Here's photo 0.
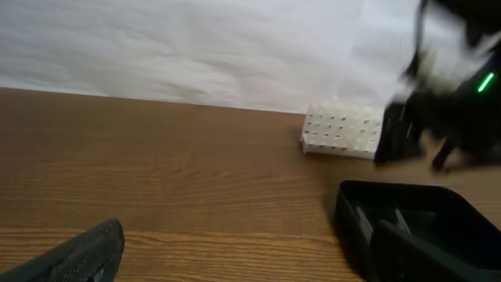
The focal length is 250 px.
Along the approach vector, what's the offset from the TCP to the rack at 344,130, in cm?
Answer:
About 37 centimetres
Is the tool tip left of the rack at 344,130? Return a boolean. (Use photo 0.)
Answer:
True
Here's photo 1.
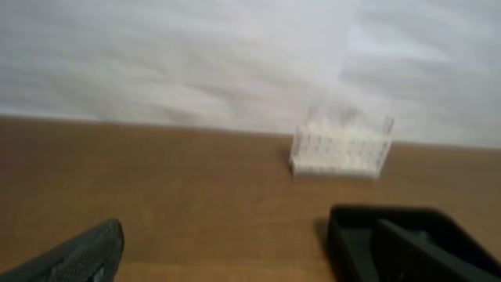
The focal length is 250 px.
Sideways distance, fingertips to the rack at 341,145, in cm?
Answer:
17 centimetres to the right
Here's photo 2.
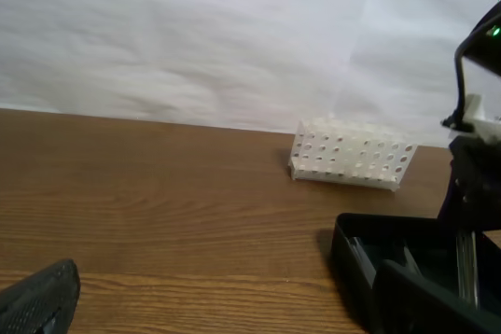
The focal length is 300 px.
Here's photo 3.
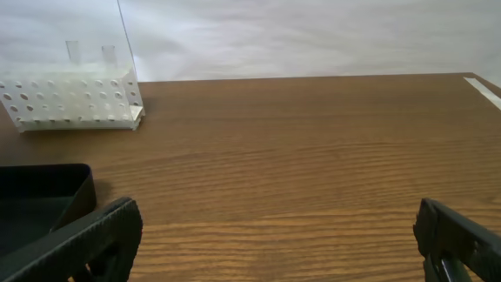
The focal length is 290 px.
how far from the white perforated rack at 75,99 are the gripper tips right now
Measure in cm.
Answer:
About 44 centimetres
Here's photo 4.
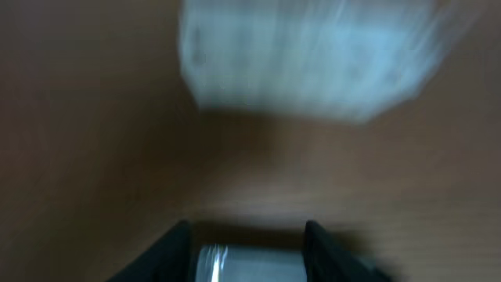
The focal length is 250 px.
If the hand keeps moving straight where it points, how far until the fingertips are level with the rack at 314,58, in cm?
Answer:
About 16 centimetres
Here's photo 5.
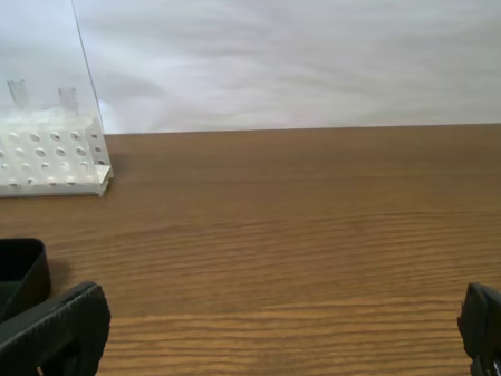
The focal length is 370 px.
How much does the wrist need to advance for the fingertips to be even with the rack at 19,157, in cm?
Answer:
About 28 centimetres
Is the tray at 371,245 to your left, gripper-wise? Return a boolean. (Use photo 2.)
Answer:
False
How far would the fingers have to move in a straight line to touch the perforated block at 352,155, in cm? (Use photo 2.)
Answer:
About 43 centimetres
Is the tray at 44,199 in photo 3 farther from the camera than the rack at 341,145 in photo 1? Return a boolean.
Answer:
False
